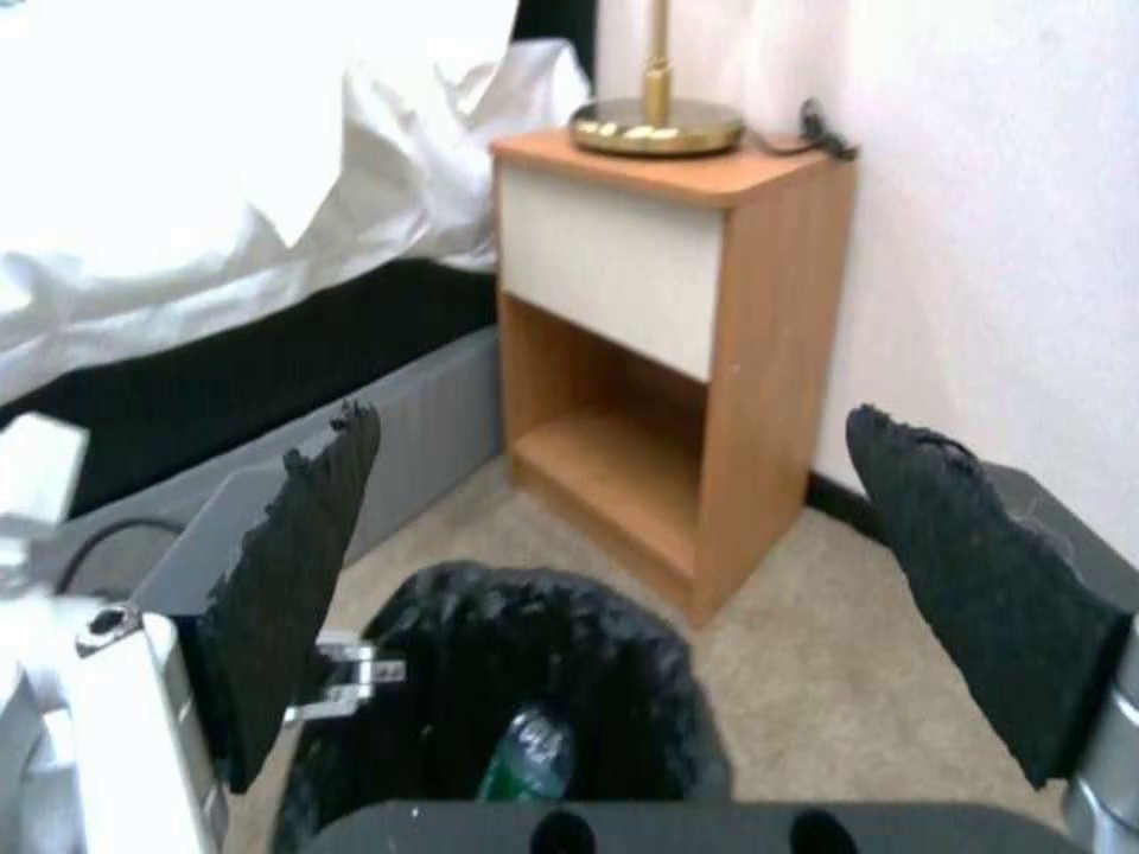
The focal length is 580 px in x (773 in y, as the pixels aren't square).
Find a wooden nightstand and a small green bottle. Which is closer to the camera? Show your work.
Wooden nightstand: at (675, 357), depth ≈ 68.5 cm
Small green bottle: at (529, 752), depth ≈ 44.5 cm
Depths: 44.5 < 68.5
Answer: small green bottle
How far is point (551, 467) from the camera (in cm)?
93.9
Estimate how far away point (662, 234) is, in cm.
64.8
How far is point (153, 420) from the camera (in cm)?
65.9
